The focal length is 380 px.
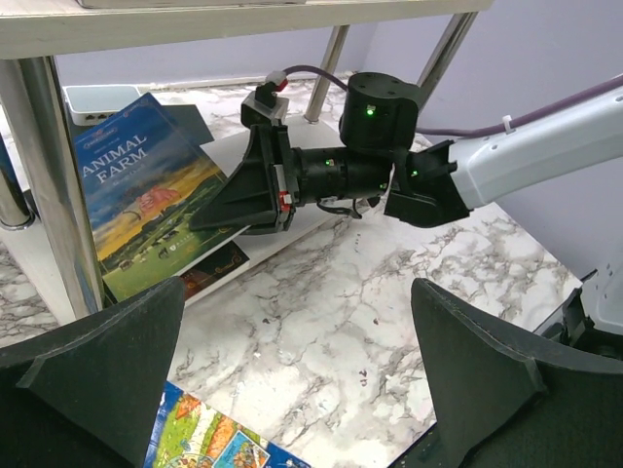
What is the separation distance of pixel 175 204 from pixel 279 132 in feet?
0.398

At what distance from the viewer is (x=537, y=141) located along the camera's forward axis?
0.313 meters

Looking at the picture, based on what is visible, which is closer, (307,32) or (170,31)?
(170,31)

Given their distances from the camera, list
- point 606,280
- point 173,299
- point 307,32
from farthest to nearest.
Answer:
1. point 307,32
2. point 606,280
3. point 173,299

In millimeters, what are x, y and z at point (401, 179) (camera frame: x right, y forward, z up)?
(85, 373, 57)

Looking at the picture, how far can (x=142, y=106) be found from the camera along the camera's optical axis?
409 mm

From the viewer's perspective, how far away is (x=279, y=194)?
0.352 m

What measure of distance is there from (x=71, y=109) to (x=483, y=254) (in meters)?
0.705

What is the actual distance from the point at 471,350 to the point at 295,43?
889 millimetres

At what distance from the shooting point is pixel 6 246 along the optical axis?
0.376m

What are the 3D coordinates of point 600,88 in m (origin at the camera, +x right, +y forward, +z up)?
(0.225, 0.297, 0.118)

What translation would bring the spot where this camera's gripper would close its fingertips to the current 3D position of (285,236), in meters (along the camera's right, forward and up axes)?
(-0.030, 0.336, 0.022)

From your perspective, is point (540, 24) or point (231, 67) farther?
point (231, 67)

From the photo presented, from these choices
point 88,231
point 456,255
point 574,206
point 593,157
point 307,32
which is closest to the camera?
point 88,231

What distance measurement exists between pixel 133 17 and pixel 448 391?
7.42 inches

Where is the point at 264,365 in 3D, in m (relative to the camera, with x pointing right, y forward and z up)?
(-0.058, 0.438, -0.145)

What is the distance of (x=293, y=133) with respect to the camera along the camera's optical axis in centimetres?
63.4

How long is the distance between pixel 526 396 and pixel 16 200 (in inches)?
17.76

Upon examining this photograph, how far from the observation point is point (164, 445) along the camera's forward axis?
33.7 cm

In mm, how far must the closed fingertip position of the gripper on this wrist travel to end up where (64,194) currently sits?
153

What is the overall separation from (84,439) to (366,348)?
435 millimetres

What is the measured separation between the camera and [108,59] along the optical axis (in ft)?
2.076

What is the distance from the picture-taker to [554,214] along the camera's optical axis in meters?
0.761

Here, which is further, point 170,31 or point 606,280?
point 606,280

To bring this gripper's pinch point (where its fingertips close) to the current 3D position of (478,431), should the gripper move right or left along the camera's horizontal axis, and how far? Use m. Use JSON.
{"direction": "right", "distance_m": 0.046}

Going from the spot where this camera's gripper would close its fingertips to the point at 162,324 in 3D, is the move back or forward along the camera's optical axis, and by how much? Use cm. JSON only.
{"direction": "back", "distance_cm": 2.2}

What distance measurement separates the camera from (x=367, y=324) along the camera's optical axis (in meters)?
0.516
